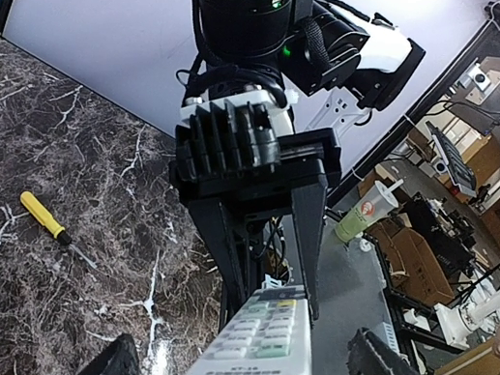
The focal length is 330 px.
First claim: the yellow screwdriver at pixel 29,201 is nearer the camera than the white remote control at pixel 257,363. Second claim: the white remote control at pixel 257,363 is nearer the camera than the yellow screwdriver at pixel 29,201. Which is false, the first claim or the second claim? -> The first claim
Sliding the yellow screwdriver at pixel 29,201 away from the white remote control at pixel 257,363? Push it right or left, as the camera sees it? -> Left
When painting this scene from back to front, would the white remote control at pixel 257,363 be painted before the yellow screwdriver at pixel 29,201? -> No
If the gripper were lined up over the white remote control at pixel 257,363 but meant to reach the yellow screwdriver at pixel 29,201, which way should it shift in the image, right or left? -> Left
